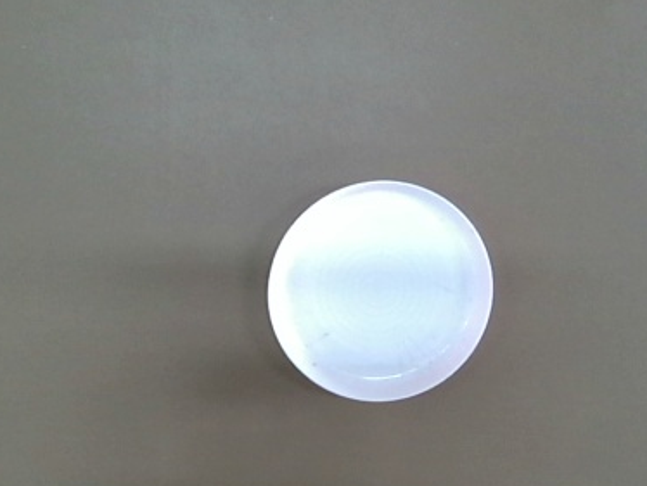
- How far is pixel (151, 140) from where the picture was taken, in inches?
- 21.3in
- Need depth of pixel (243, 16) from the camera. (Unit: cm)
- 53.5cm
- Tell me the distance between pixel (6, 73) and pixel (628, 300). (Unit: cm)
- 54.7cm
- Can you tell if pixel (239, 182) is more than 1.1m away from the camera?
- no
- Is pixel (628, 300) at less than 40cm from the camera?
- no
